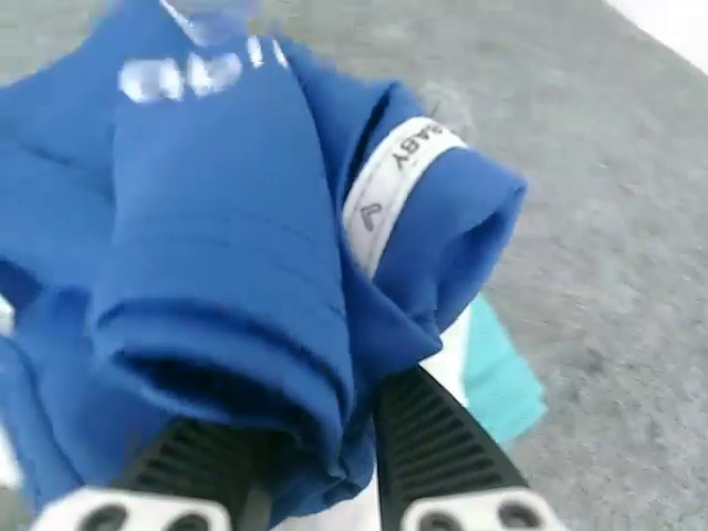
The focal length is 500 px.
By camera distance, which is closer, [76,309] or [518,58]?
[76,309]

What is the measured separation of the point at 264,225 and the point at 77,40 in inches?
10.54

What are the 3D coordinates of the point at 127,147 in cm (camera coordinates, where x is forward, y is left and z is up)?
(9.8, 4.6, 2.3)

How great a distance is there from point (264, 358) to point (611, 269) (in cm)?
23.1

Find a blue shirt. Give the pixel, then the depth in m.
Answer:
(222, 221), 0.086 m

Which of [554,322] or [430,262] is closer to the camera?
[430,262]

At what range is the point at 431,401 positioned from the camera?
0.10 meters

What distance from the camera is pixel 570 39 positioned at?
0.31 meters

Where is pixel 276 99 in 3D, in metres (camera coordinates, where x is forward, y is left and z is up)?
(0.098, 0.017, 0.033)

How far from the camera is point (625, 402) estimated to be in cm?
23.9

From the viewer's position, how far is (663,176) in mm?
281

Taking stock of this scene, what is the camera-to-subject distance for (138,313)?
0.258ft

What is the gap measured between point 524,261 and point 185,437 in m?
0.21

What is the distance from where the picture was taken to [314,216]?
9.3 cm

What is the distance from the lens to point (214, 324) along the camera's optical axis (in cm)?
8.0

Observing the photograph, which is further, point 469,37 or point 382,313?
point 469,37

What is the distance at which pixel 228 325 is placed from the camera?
80mm

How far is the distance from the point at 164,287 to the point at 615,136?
0.28 meters
